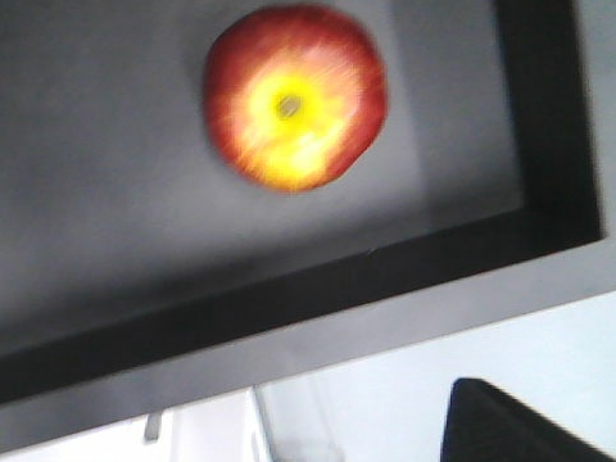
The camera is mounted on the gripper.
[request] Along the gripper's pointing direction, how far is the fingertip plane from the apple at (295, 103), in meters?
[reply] ~0.142 m
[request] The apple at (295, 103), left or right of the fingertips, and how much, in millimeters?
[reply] Right by 32 mm
